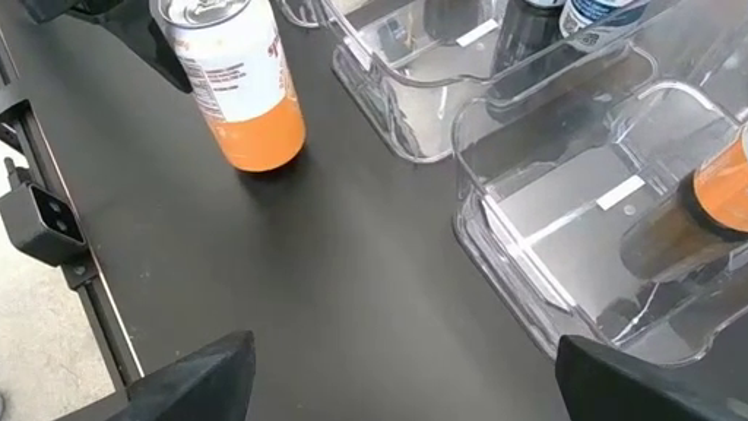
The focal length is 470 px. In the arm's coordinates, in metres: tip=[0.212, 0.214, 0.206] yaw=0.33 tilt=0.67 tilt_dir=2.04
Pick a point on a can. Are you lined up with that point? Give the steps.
Can: at (222, 31)
Spot straight below the gripper: (413, 389)
Gap right in the picture ≈ -0.098 m
Gap up in the picture ≈ 0.186 m
Picture right, in the arm's axes = (cos(yaw), sin(yaw)) = (cos(0.33), sin(0.33)) = (0.946, 0.324)
Picture up, in the arm's axes = (-sin(yaw), cos(yaw)) = (-0.324, 0.946)
Move = gap right × picture right + gap up × picture up = -0.098 × (0.946, 0.324) + 0.186 × (-0.324, 0.946) = (-0.153, 0.144) m
New position = tip + move = (0.212, 0.214) + (-0.153, 0.144) = (0.059, 0.358) m
Length of the move = √((-0.153)² + 0.144²) = 0.210 m
Lined up (within 0.02 m)? 0.210 ≥ 0.02, so no
